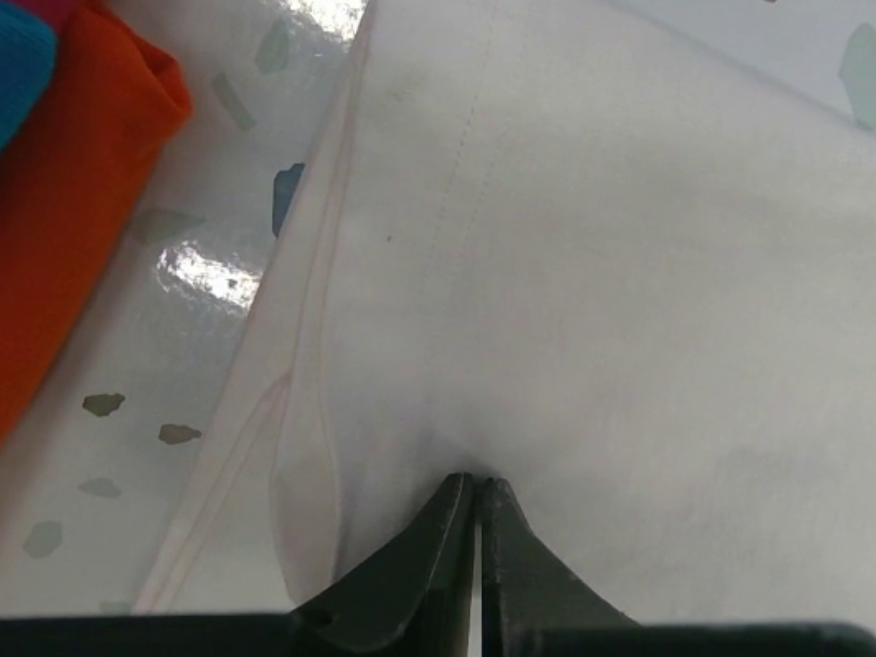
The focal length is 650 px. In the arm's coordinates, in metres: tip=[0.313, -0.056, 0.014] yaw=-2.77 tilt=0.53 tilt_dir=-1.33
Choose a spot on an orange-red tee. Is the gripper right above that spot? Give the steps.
Orange-red tee: pixel (58, 230)
Going straight down, the gripper lands at: (477, 481)
Gap right in the image ≈ -0.071 m
Gap up in the image ≈ 0.060 m
Image right, in the arm's axes = (cos(yaw), sin(yaw)) = (cos(-2.77), sin(-2.77)) = (-0.932, -0.363)
Image up, in the arm's axes = (-sin(yaw), cos(yaw)) = (0.363, -0.932)
Move = gap right × image right + gap up × image up = -0.071 × (-0.932, -0.363) + 0.060 × (0.363, -0.932) = (0.088, -0.030) m
Target = tip + move = (0.313, -0.056) + (0.088, -0.030) = (0.401, -0.086) m
Distance to move = √(0.088² + (-0.030)²) = 0.093 m
Lined up (within 0.02 m)? 0.093 ≥ 0.02, so no
